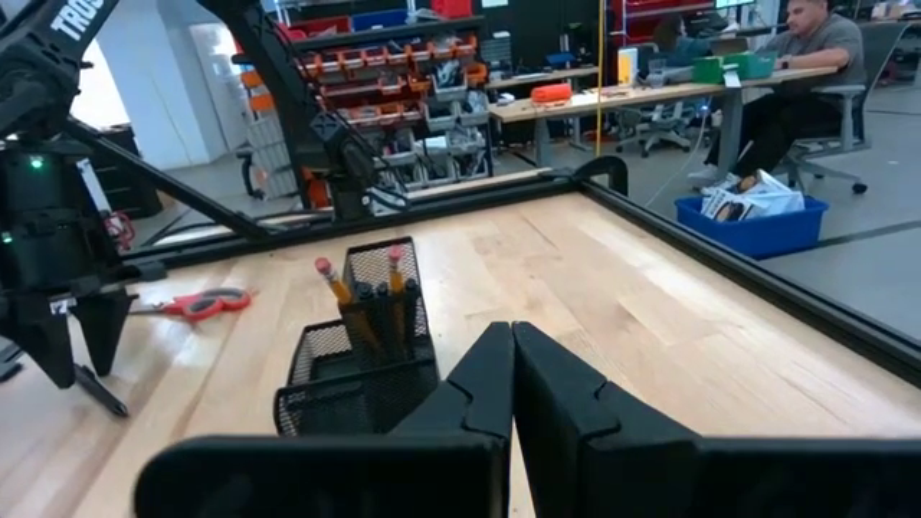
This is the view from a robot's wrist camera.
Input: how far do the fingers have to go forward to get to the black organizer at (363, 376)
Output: Looks like 156 mm.
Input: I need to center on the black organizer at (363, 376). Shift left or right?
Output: Left, judging by the image.
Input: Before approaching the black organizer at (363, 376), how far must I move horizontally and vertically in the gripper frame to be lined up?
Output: Move the gripper 74 mm to the left and 118 mm down.
